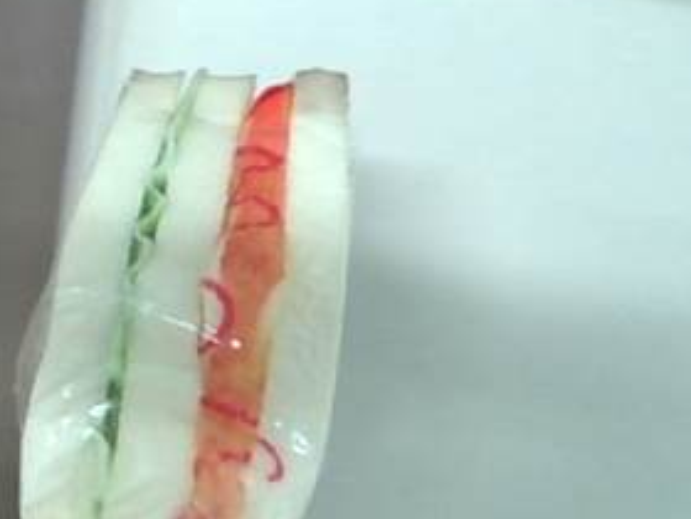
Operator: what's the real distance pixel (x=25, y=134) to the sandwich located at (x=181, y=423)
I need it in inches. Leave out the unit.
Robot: 7.7
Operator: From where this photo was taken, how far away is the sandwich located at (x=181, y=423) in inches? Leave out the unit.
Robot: 5.3
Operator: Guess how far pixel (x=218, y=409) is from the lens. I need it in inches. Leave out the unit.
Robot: 5.4
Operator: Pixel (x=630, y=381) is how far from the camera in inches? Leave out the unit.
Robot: 12.6
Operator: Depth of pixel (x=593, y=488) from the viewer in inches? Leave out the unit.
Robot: 12.9
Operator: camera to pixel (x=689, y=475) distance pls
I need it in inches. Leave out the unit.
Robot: 12.9
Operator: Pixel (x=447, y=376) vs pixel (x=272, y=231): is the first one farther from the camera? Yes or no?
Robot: Yes
